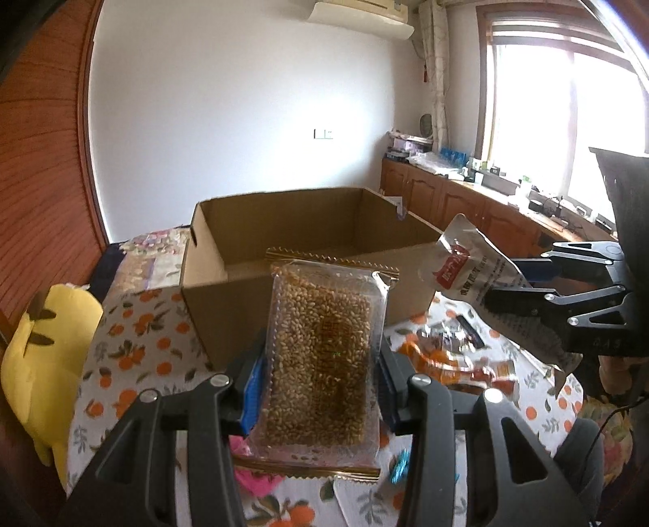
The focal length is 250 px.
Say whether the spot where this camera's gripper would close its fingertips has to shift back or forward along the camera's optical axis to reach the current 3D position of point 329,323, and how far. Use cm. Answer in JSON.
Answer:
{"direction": "back", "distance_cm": 3.4}

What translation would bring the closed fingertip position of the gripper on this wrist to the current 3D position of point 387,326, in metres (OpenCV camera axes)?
(0.089, 0.043, 0.193)

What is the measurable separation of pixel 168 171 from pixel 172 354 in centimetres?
182.8

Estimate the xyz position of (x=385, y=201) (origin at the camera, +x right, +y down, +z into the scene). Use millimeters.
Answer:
(106, -113, 397)

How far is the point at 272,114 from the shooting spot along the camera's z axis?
1.610 m

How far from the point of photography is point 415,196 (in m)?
1.841

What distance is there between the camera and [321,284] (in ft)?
0.341

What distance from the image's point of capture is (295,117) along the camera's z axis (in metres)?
1.678

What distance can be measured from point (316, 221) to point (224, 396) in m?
0.406

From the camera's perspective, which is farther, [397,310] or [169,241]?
[169,241]

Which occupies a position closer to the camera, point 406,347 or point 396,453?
point 396,453

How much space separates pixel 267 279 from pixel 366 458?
15.6 centimetres

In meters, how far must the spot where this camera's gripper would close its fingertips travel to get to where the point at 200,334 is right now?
0.141

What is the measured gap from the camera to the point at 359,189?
45.0cm

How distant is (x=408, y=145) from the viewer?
1.828 metres

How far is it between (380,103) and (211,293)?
228.2 centimetres

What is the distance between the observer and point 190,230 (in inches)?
10.85

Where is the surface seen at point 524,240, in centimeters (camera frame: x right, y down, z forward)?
(108.8, -15.4, 101.1)

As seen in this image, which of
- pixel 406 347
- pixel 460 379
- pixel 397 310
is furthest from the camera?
pixel 397 310

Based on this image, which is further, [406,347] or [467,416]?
[406,347]

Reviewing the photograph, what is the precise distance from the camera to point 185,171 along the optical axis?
5.242 ft

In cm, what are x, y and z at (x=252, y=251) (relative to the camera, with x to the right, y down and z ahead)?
(-12.5, -3.1, 43.5)

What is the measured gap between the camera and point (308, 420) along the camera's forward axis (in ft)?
0.266

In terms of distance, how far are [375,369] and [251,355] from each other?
0.048 m

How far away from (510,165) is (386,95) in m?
1.220

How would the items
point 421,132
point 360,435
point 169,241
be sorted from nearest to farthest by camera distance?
point 360,435 < point 169,241 < point 421,132

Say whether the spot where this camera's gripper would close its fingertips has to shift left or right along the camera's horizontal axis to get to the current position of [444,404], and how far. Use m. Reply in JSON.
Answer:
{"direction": "right", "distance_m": 0.037}
